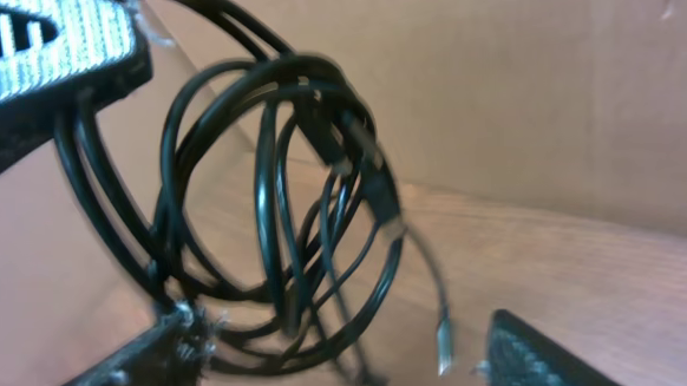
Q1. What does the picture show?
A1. A looped bundle of black cables hangs in front of plain, tan-brown surfaces, with dark, blurry gripper parts at the edges.

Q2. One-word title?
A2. Cables

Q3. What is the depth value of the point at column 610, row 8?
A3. About 10.0 in

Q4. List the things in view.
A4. Black cables, tan-brown surfaces, dark gripper parts

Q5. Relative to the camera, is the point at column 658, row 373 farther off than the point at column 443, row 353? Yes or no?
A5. No

